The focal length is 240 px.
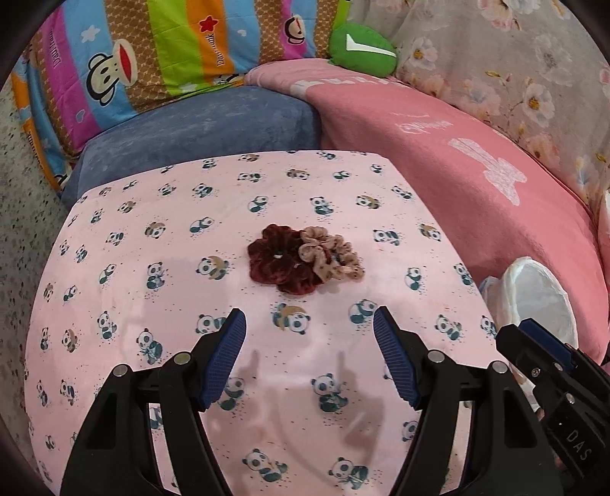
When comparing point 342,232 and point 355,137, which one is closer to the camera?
point 342,232

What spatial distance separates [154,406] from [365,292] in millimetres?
244

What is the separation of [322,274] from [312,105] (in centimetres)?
61.7

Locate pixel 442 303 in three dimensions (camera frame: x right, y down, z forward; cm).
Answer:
(15.3, 6.1, 23.7)

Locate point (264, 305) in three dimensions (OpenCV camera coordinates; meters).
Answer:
(-0.044, 0.054, 0.221)

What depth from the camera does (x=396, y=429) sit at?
15.4 centimetres

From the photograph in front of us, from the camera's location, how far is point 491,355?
194 mm

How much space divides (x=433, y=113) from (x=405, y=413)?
0.79 m

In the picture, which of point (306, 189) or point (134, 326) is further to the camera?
point (306, 189)

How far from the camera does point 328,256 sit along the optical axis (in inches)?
9.28

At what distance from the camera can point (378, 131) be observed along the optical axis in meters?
0.48

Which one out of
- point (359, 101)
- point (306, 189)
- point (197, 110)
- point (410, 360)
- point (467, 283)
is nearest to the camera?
point (410, 360)

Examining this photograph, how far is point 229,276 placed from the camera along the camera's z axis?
0.24 meters

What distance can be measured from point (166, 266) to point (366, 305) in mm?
226

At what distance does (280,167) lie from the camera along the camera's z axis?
14.32 inches

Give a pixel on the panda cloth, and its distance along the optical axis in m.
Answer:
(153, 214), 0.283 m

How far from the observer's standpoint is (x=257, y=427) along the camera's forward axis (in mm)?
150

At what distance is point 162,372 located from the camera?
2.45 inches
